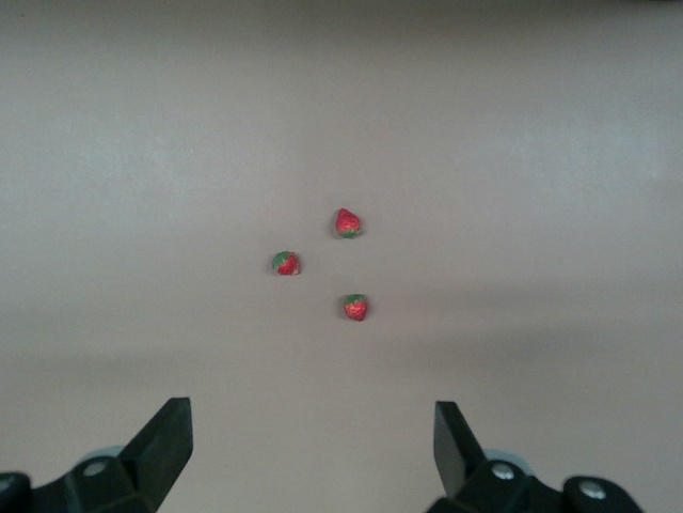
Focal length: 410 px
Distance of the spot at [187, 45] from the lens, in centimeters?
Maybe 52.5 cm.

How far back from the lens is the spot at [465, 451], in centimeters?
About 11.5 cm from the camera.

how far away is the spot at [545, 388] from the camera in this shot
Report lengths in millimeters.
The camera is 591 mm from the spot at [545, 388].

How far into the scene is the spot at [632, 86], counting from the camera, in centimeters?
That's 54.5 cm.

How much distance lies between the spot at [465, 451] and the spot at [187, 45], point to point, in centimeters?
Approximately 57.5 cm.

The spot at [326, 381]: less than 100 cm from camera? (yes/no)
yes

